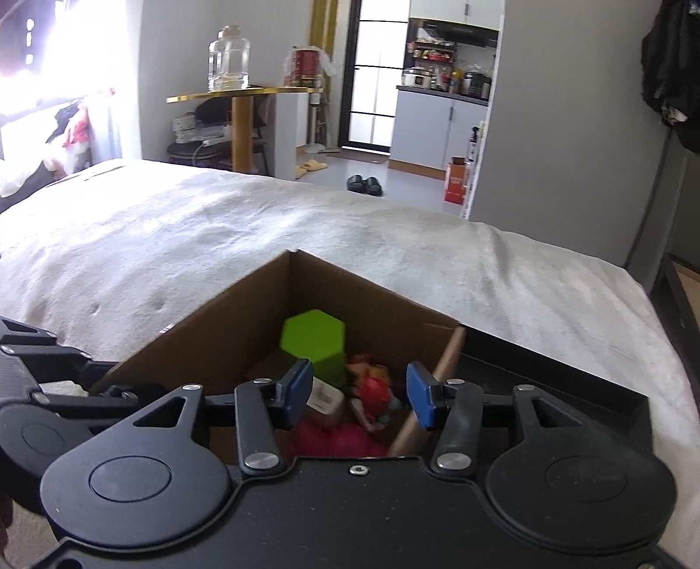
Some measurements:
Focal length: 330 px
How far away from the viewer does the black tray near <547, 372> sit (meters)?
0.259 m
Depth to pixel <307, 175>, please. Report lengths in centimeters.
219.7 cm
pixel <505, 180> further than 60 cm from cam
yes
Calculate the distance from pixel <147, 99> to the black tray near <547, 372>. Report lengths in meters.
1.737 m
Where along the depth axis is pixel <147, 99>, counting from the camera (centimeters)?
110.5 cm
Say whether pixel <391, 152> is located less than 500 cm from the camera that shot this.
yes
